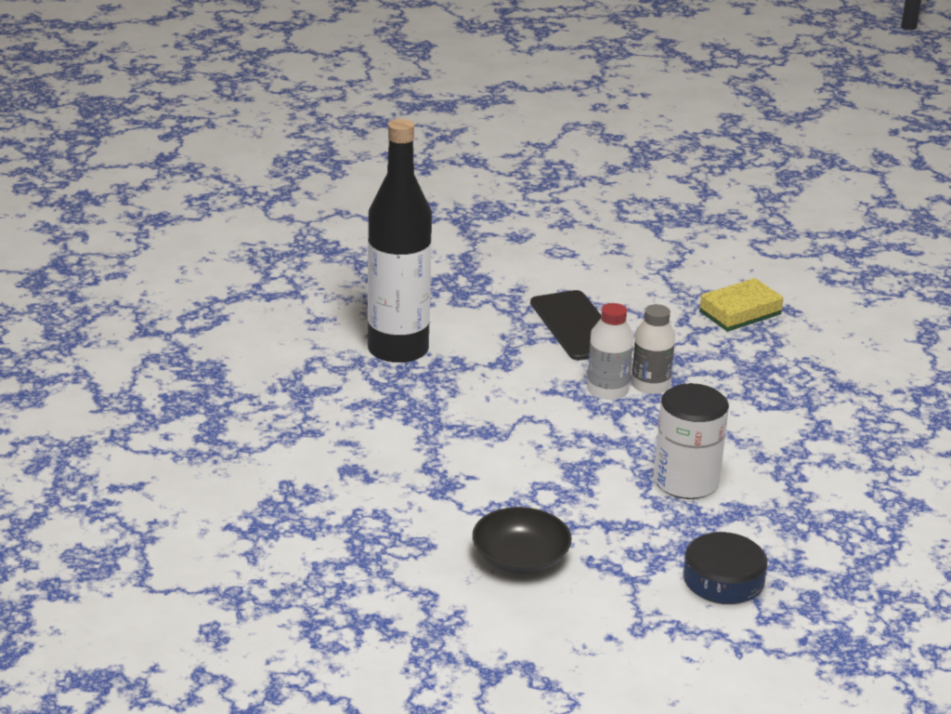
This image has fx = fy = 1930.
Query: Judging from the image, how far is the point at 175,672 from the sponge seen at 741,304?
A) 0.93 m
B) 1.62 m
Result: A) 0.93 m
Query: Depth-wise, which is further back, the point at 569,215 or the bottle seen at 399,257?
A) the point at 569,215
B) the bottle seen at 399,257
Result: A) the point at 569,215
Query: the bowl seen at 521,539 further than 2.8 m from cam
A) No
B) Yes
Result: A) No
